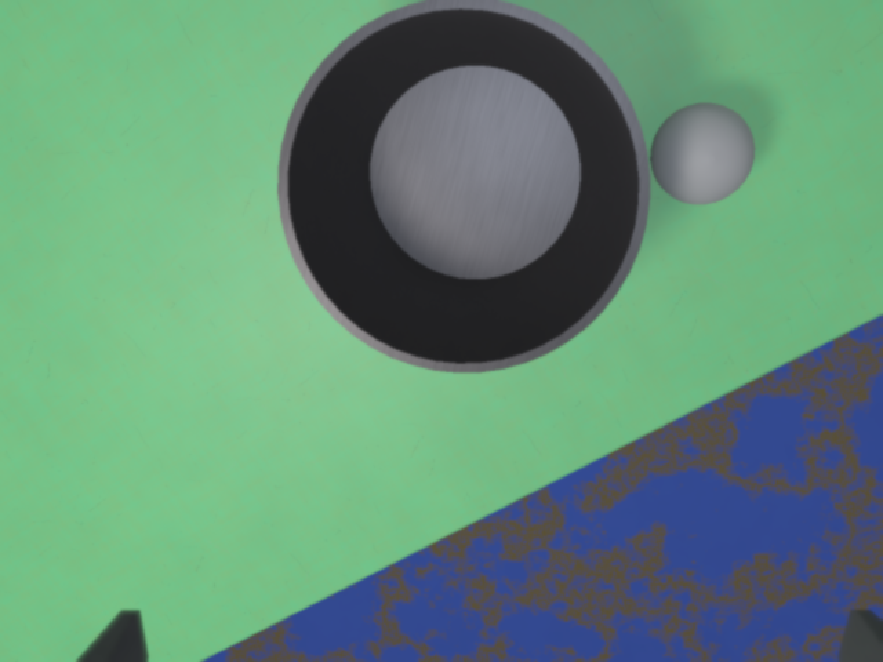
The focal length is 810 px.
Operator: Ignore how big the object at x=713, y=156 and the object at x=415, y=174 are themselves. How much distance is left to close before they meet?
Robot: 1.6 cm.
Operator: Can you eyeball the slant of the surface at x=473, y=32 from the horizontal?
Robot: 73 deg.
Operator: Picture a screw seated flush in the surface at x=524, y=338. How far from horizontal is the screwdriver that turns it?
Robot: 5 deg.
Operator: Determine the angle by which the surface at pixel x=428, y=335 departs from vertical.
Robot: 9 deg.
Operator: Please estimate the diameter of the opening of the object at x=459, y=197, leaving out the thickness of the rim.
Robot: 16.4 cm.
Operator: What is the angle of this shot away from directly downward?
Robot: 19 deg.
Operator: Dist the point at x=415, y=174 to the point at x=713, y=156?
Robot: 16.2 cm.
